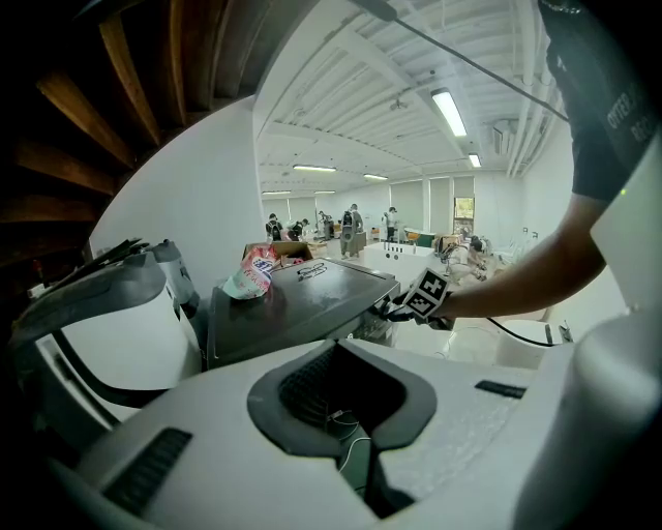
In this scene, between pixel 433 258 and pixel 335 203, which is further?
pixel 335 203

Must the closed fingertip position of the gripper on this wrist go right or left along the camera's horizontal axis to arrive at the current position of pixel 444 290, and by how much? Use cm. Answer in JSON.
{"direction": "right", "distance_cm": 23.3}

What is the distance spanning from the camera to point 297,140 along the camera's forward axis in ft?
8.154

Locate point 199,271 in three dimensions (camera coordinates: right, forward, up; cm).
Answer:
(-127.0, 122.3, -8.2)

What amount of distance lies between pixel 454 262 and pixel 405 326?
1.767 meters

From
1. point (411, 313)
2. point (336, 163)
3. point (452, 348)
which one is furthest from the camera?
point (336, 163)

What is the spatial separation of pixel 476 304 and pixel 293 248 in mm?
1323

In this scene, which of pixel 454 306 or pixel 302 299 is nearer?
pixel 454 306

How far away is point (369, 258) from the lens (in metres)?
3.698

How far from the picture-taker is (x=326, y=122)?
2035 millimetres

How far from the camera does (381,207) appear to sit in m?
5.049

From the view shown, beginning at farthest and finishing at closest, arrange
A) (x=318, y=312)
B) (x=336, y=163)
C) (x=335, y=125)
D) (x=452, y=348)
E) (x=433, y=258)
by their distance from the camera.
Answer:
(x=336, y=163) > (x=433, y=258) > (x=335, y=125) > (x=452, y=348) > (x=318, y=312)

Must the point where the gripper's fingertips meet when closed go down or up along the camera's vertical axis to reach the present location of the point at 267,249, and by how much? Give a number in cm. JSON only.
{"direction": "up", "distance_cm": 10.7}

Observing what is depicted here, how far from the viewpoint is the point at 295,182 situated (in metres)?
5.249

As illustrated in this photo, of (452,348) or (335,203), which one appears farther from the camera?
(335,203)

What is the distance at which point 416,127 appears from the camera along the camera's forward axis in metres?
2.067

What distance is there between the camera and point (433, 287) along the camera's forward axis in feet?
0.989

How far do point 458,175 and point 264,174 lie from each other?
19.733ft

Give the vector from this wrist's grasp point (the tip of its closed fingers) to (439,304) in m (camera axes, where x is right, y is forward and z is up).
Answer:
(0.214, 0.176, -0.034)

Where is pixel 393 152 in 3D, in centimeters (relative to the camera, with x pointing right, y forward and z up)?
(154.1, 335.8, 281.5)

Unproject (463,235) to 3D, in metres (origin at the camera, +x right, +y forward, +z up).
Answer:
(4.264, 4.196, 0.903)

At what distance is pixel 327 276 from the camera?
65.0cm

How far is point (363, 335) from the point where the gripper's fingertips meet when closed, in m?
0.347

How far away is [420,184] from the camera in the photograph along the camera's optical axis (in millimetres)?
4485

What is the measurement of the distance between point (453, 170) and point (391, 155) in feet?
7.941

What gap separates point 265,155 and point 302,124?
1.446 meters

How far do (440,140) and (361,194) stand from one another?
3.102 m
